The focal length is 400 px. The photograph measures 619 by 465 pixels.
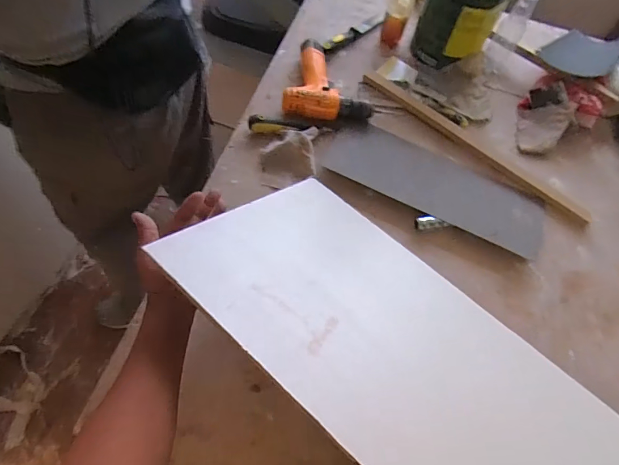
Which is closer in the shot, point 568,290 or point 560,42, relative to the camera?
point 568,290

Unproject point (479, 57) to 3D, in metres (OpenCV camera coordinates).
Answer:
(0.394, -0.406, 0.921)

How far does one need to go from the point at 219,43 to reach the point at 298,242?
161.9 centimetres

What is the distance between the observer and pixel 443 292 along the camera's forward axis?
64.1cm

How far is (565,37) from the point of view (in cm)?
97.5

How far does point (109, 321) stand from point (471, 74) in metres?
1.35

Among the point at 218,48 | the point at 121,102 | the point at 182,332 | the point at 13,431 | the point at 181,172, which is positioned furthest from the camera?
the point at 218,48

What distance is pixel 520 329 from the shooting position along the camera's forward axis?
0.67 meters

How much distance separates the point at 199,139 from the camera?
0.97m

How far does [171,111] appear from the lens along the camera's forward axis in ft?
2.64

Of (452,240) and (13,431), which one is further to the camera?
(13,431)

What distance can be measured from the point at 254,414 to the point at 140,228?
0.999ft

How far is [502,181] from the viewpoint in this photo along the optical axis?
79.0cm

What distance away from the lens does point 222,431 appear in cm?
55.4

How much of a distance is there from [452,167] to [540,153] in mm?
195

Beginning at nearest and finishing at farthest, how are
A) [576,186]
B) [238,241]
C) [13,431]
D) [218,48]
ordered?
[238,241], [576,186], [13,431], [218,48]

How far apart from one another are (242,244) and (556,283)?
561 mm

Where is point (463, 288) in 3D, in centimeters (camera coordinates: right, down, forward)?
(26.7, 9.8, 68.7)

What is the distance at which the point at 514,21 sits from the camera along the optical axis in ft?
2.80

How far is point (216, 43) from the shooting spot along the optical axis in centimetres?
187.1

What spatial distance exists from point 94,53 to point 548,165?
33.81 inches

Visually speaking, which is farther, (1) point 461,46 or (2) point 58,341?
(2) point 58,341

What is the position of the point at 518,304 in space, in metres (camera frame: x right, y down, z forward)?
(0.361, 0.124, 0.685)
